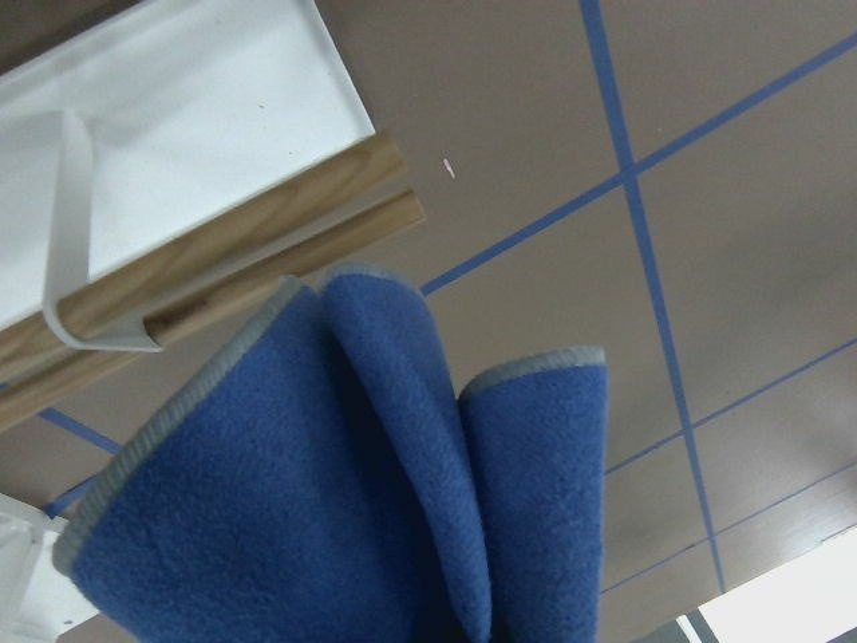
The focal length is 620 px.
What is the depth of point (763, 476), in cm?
78.7
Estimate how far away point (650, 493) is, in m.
0.711
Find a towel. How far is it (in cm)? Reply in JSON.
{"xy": [314, 494], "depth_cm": 10.0}
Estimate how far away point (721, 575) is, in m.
1.031
